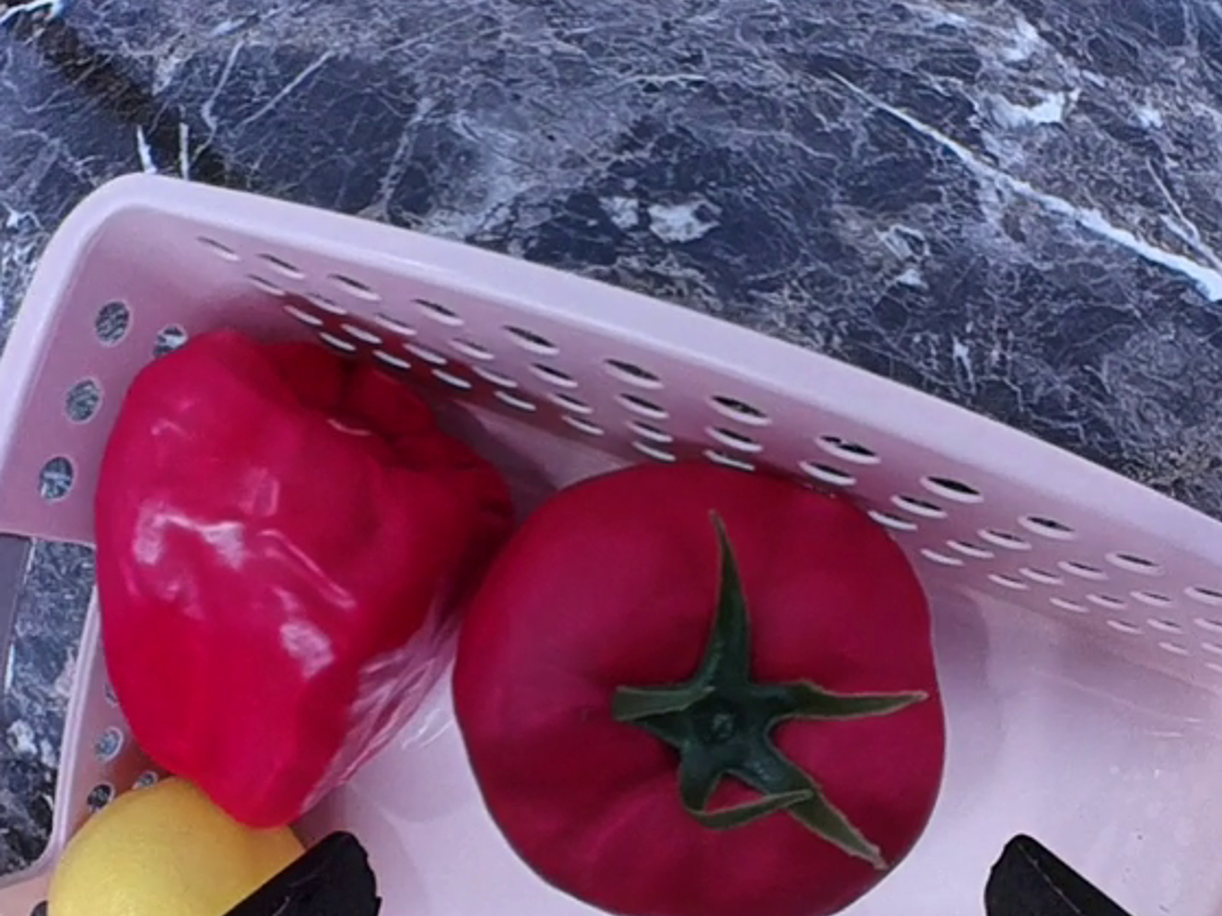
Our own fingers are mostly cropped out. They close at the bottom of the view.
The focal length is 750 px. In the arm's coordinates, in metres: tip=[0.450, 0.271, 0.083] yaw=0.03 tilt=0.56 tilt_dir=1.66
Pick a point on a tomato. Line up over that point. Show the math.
Tomato: at (700, 694)
Spot straight below the gripper: (683, 879)
Error right in the picture ≈ 0.003 m
Error up in the picture ≈ 0.027 m
Picture right, in the arm's axes = (cos(yaw), sin(yaw)) = (cos(0.03), sin(0.03)) = (1.000, 0.030)
Picture up, in the arm's axes = (-sin(yaw), cos(yaw)) = (-0.030, 1.000)
Move = error right * picture right + error up * picture up = 0.003 * (1.000, 0.030) + 0.027 * (-0.030, 1.000) = (0.002, 0.027) m
Goal = tip + move = (0.450, 0.271) + (0.002, 0.027) = (0.452, 0.298) m
Distance to move = sqrt(0.002^2 + 0.027^2) = 0.027 m
Lined up before moving (within 0.02 m)? 0.027 >= 0.02, so no
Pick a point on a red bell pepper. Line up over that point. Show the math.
Red bell pepper: at (263, 573)
Spot straight below the gripper: (683, 879)
Error right in the picture ≈ -0.062 m
Error up in the picture ≈ 0.043 m
Picture right, in the arm's axes = (cos(yaw), sin(yaw)) = (cos(0.03), sin(0.03)) = (1.000, 0.030)
Picture up, in the arm's axes = (-sin(yaw), cos(yaw)) = (-0.030, 1.000)
Move = error right * picture right + error up * picture up = -0.062 * (1.000, 0.030) + 0.043 * (-0.030, 1.000) = (-0.063, 0.041) m
Goal = tip + move = (0.450, 0.271) + (-0.063, 0.041) = (0.387, 0.312) m
Distance to move = sqrt((-0.063)^2 + 0.041^2) = 0.075 m
Lined up before moving (within 0.02 m)? 0.075 >= 0.02, so no
